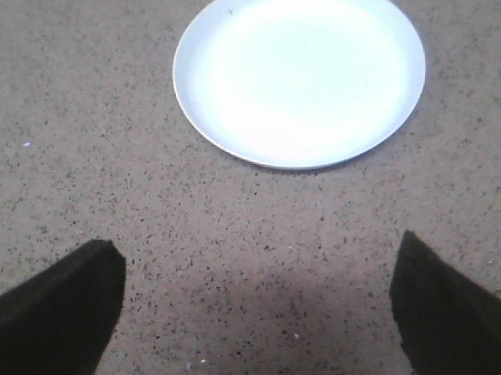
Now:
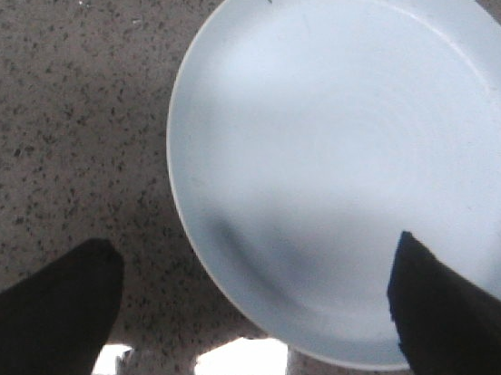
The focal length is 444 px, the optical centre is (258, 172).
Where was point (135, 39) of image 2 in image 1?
[157, 40]
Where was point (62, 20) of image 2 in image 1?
[118, 40]
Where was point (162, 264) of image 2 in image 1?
[177, 144]
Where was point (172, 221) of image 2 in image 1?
[182, 122]
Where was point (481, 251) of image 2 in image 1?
[392, 110]
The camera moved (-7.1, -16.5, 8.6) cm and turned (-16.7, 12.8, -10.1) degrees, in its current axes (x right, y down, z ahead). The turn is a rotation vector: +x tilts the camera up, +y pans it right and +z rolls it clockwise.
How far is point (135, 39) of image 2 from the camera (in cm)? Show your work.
In image 1: (157, 40)
Lens distortion: small
Corrected for the turn = (157, 40) rotated by (16.7, -12.8, 10.1) degrees = (64, -169)
Parallax in y = -169 − 39 = -208 px
Pixels from centre = -169 − 172 = -341 px
Depth = (focal length × move down − pixels from centre × move ahead) ÷ parallax = (444 × (-16.5) − (-341) × 8.6) ÷ (-208) = (-7326 − (-2932.6)) ÷ (-208) = -4393.4 ÷ (-208) = 21.1 cm
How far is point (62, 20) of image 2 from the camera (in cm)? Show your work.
In image 1: (118, 40)
Lens distortion: small
Corrected for the turn = (118, 40) rotated by (16.7, -12.8, 10.1) degrees = (10, -186)
Parallax in y = -186 − 20 = -206 px
Pixels from centre = -186 − 172 = -358 px
Depth = (focal length × move down − pixels from centre × move ahead) ÷ parallax = (444 × (-16.5) − (-358) × 8.6) ÷ (-206) = (-7326 − (-3078.8)) ÷ (-206) = -4247.2 ÷ (-206) = 20.6 cm
